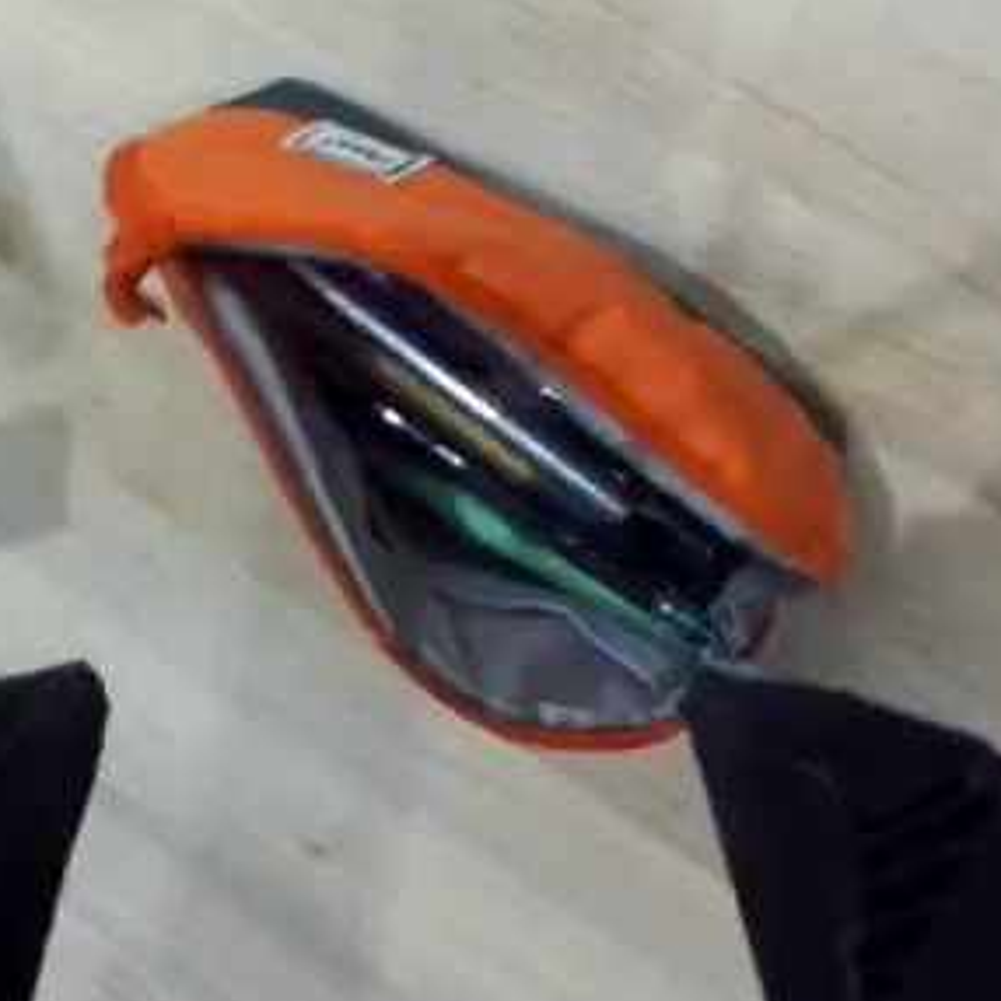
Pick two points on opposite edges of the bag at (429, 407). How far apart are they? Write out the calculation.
Real span ≈ 10.5 cm
Edges: (304, 527), (598, 247)
Span in pixels = √((598 - 304)² + (527 - 247)²) = 406 px
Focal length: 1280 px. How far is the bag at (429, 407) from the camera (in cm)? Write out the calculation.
Depth = focal length × real span / span in pixels = 1280 × 10.5 / 406 = 33.1 cm
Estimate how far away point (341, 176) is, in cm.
34.0
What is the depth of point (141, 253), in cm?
32.2
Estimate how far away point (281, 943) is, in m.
0.461
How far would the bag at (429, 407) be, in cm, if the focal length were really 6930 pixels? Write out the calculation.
Depth = focal length × real span / span in pixels = 6930 × 10.5 / 406 = 179.2 cm
